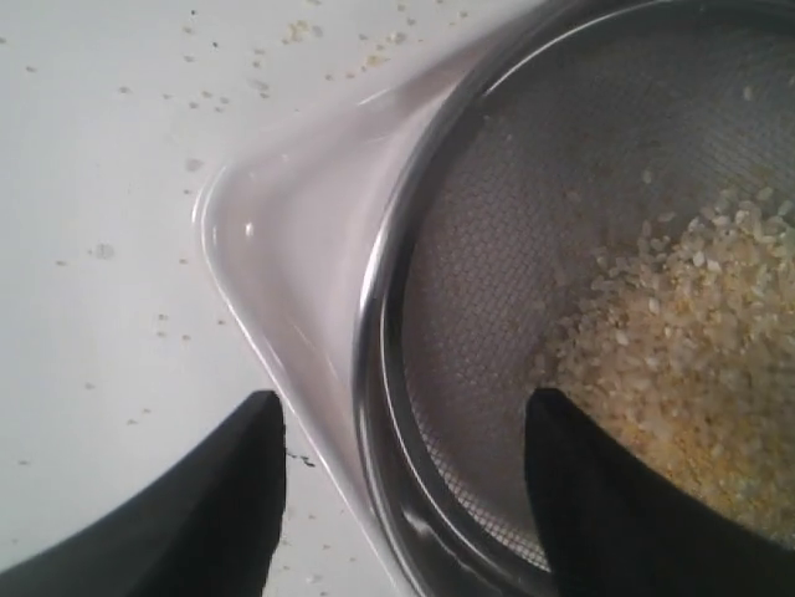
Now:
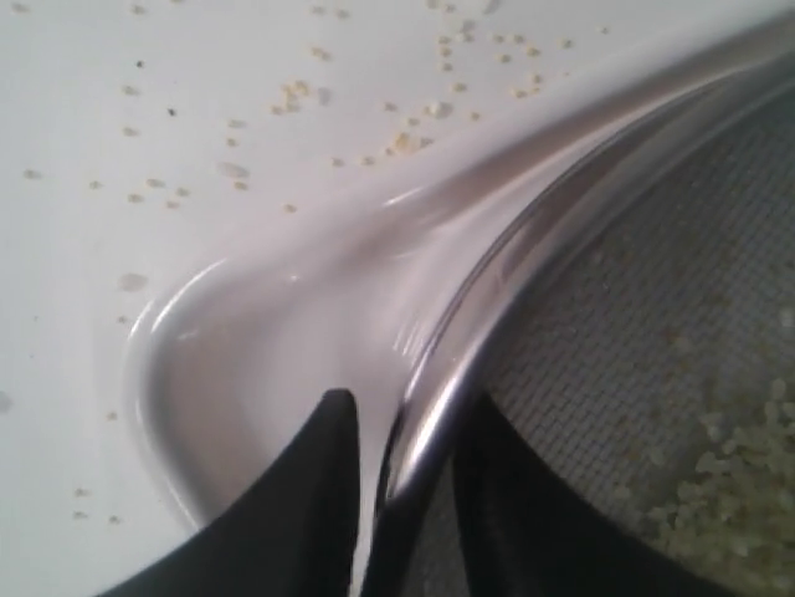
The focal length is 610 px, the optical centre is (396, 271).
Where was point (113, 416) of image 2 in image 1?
[184, 261]
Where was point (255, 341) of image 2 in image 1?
[278, 205]
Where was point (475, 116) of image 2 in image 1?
[420, 41]
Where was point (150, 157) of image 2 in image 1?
[202, 77]
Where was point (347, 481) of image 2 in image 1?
on the gripper
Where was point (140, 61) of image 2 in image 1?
[193, 10]
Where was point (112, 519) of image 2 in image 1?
[184, 337]
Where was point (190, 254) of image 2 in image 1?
[231, 144]
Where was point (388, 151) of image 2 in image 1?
[362, 68]
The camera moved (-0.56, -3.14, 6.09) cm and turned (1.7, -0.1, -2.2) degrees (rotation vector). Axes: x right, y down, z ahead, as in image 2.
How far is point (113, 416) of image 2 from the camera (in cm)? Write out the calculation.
Same point in image 1: (184, 261)
Lens distortion: small
Corrected for the turn = (184, 261) rotated by (-1.7, 0.1, 2.2) degrees = (185, 271)
Shift in y = 271 - 416 = -145 px
Pixels from centre = 271 - 271 = 0 px
Depth = (focal length · move down - pixels from centre · move ahead) / shift = (610 · (-3.14) - 0 · 6.09) / (-145) = (-1915.4 - 0) / (-145) = -1915.4 / (-145) = 13.2 cm
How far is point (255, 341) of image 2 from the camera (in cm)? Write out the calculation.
Same point in image 1: (278, 205)
Lens distortion: small
Corrected for the turn = (278, 205) rotated by (-1.7, 0.1, 2.2) degrees = (282, 219)
Shift in y = 219 - 341 = -122 px
Pixels from centre = 219 - 271 = -52 px
Depth = (focal length · move down - pixels from centre · move ahead) / shift = (610 · (-3.14) - (-52) · 6.09) / (-122) = (-1915.4 - (-316.68)) / (-122) = -1598.72 / (-122) = 13.1 cm
